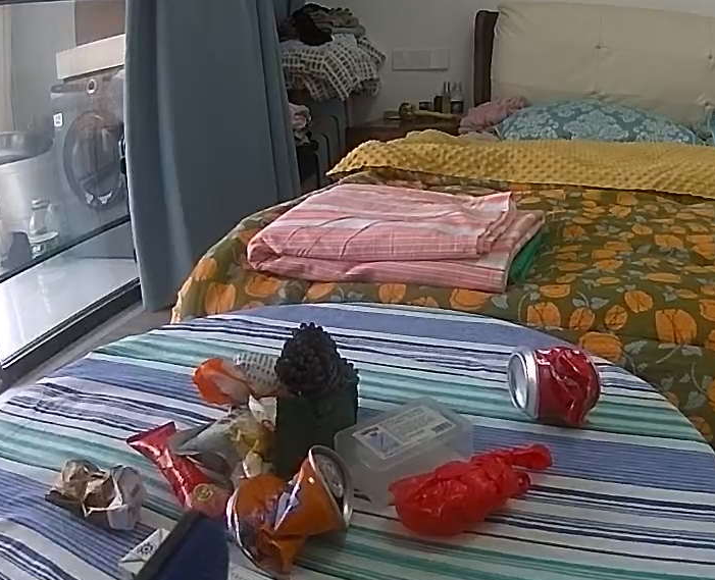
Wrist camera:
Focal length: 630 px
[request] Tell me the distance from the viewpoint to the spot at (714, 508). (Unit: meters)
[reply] 0.36m.
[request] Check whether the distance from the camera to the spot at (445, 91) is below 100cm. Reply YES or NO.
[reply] NO.
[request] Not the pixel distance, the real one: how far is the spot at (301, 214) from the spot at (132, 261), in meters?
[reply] 1.67m.
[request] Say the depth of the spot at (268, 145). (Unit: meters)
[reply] 2.22m.
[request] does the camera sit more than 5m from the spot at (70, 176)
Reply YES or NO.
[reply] NO.
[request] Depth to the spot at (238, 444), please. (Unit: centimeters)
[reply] 43cm.
